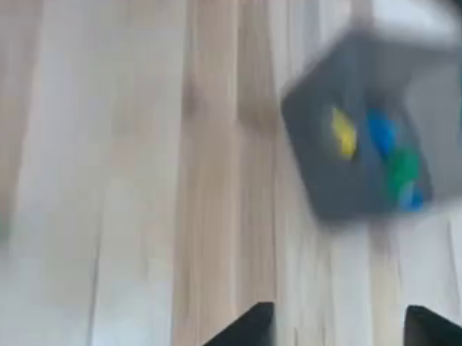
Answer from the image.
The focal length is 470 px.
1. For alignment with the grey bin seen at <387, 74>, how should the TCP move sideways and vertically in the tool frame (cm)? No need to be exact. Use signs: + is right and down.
+7, -5
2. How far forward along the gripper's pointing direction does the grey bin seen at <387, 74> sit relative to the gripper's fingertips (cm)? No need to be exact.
37
